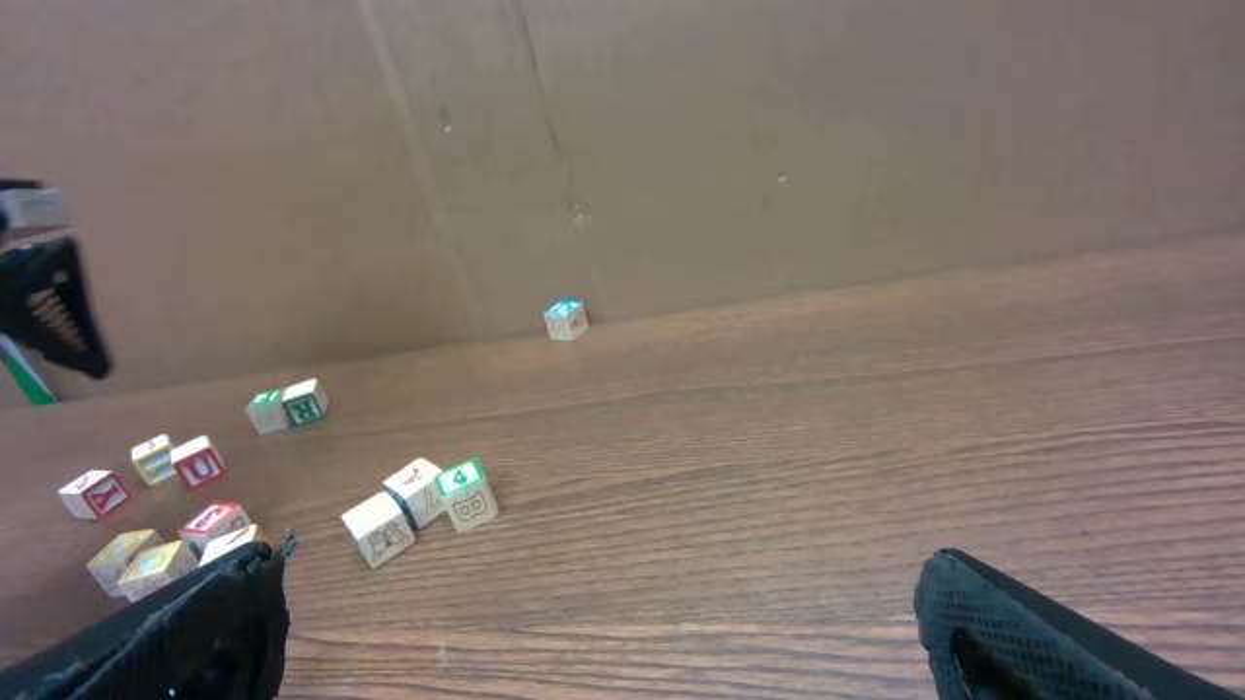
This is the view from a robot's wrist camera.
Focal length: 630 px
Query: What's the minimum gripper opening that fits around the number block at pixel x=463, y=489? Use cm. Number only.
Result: 2.8
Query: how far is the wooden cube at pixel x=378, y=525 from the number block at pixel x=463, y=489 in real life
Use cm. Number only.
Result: 5.5
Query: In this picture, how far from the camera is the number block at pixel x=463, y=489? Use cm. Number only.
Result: 39.5
